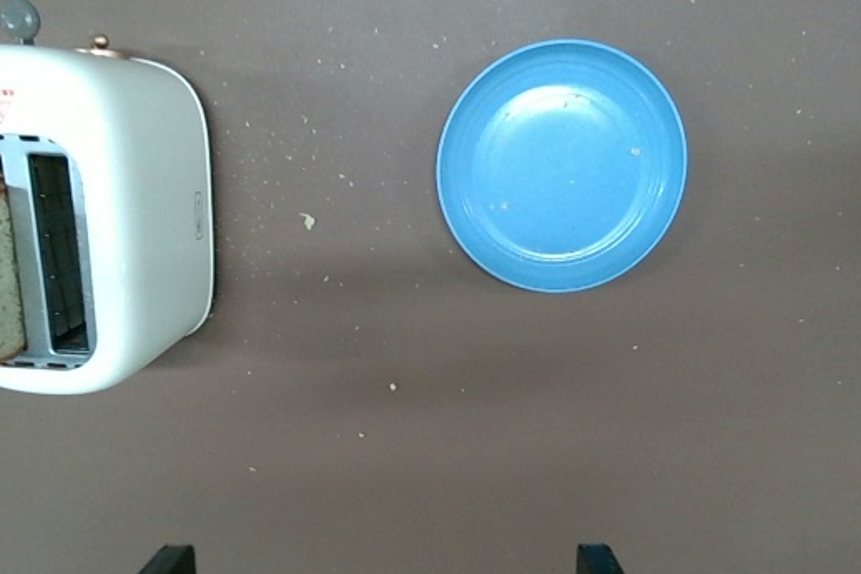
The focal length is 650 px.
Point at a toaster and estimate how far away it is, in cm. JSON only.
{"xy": [93, 133], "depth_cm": 38.3}
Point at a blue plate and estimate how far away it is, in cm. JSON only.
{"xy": [562, 148], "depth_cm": 52.4}
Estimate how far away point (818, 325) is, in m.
0.569
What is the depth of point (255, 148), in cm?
53.7
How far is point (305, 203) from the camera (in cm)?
54.9
